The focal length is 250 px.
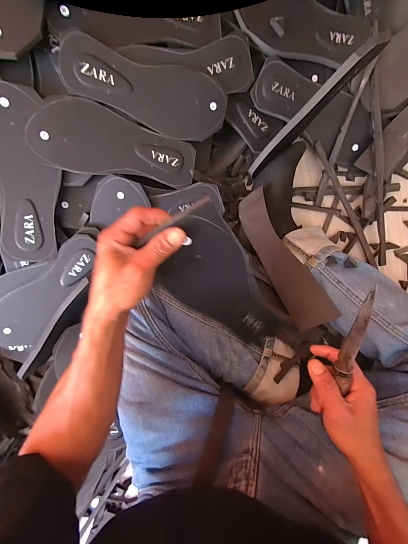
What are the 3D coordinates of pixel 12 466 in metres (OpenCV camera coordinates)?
(-0.189, 0.192, 0.246)

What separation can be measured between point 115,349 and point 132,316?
115mm

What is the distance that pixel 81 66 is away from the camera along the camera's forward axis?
35.3cm

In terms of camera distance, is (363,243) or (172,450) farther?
(363,243)

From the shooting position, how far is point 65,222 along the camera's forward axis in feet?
1.46

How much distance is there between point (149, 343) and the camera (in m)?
0.38

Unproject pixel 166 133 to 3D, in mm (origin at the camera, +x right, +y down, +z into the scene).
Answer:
(-62, -229, 411)

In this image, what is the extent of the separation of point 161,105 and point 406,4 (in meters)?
0.48

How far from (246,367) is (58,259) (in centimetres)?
37.1

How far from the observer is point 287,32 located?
407 millimetres

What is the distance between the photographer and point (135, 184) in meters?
0.41

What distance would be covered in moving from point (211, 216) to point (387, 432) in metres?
0.37

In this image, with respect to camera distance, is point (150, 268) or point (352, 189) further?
point (352, 189)

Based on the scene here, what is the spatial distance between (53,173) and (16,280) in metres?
0.19

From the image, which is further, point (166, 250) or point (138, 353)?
point (138, 353)

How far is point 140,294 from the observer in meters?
0.24

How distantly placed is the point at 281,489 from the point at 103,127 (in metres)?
0.58

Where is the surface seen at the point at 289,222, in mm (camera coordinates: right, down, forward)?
(160, -92, 463)

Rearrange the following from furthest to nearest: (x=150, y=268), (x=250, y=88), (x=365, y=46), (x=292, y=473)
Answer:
(x=250, y=88), (x=292, y=473), (x=365, y=46), (x=150, y=268)

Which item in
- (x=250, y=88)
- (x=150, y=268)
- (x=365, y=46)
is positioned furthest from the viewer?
(x=250, y=88)

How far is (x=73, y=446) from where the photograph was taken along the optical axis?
26.7 centimetres

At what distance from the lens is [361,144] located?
1.534ft

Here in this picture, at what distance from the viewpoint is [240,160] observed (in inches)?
18.95
